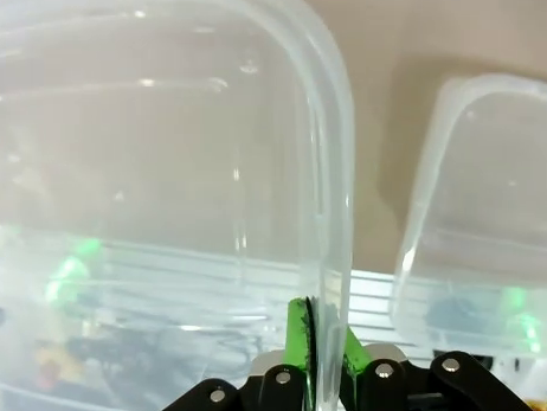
I want to know how far the spot at <17, 113> is from the camera.
Answer:
Around 31.6 cm.
I want to know how far the spot at <239, 172> is from the camera.
Answer:
Around 33.6 cm.
I want to know how far the spot at <432, 306> is from the camera.
Answer:
Around 40.8 cm.
I want to know how far the spot at <210, 236> is from the camera.
Answer:
Around 35.8 cm.
I want to know how far the spot at <184, 151> is from the camera.
Answer:
Around 33.2 cm.
I want to know how far the spot at <468, 262> is from the camera.
Answer:
Around 38.0 cm.
How far from the camera would you say the spot at <345, 45> is?
Answer:
Around 31.3 cm.
Estimate the true distance between the spot at <239, 172> and the spot at <468, 262>.
Answer:
Around 23.1 cm.
